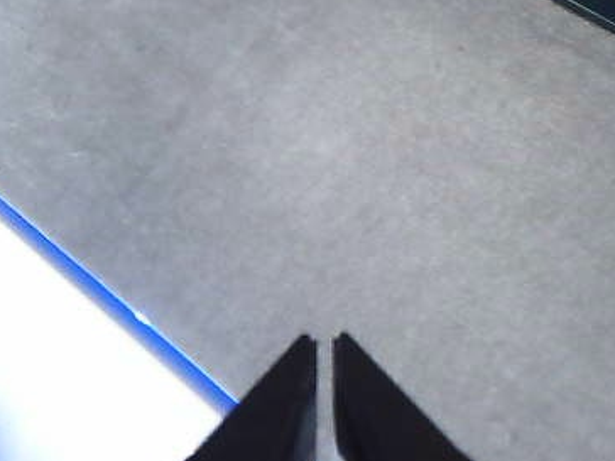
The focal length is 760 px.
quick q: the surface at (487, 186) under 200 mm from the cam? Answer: no
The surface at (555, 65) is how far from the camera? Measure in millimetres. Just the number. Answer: 293
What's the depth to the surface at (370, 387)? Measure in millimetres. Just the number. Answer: 101
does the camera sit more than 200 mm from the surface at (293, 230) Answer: yes
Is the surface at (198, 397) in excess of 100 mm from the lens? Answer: yes
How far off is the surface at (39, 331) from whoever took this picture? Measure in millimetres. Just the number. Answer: 368
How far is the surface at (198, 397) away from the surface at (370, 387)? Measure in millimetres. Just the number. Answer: 248
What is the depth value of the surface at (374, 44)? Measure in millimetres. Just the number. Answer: 318
